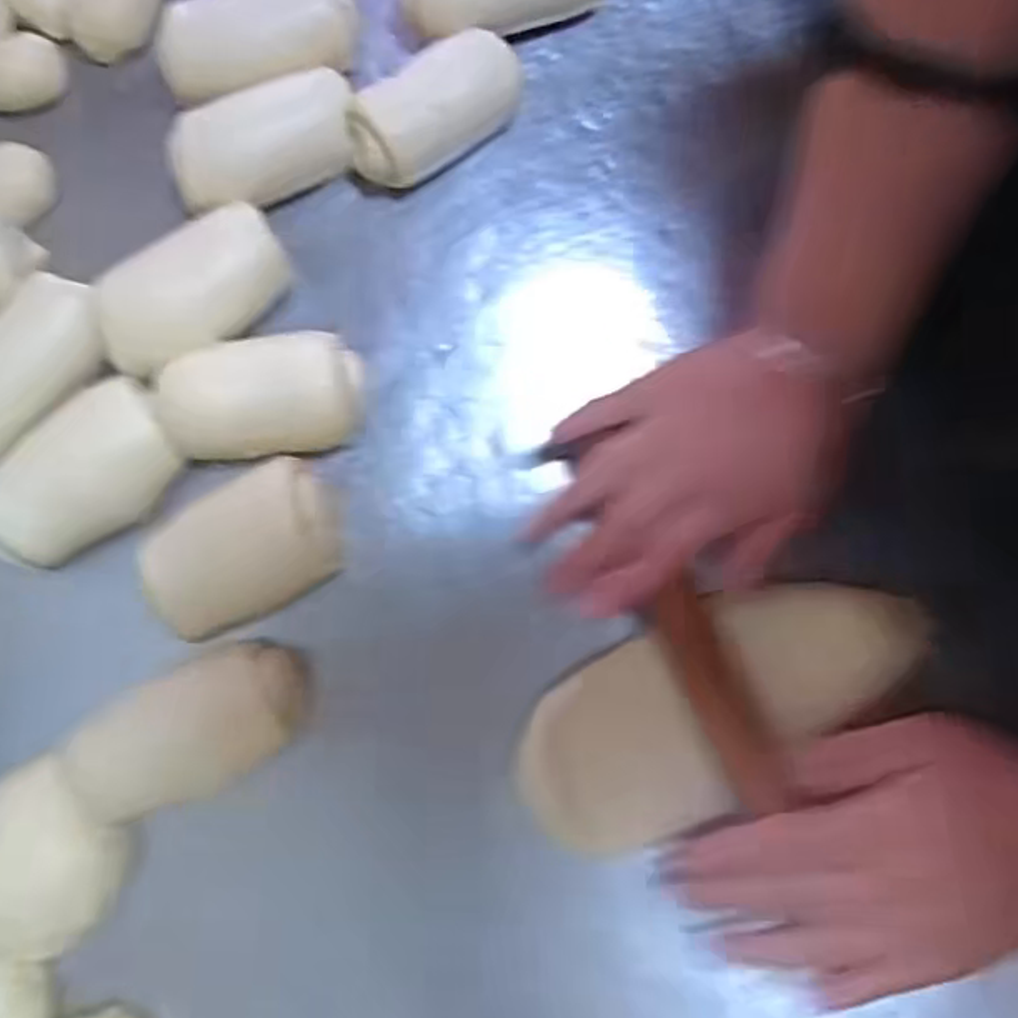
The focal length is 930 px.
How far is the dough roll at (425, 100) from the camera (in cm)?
47.4
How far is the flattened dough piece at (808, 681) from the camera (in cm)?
41.1
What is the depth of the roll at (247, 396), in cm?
44.2
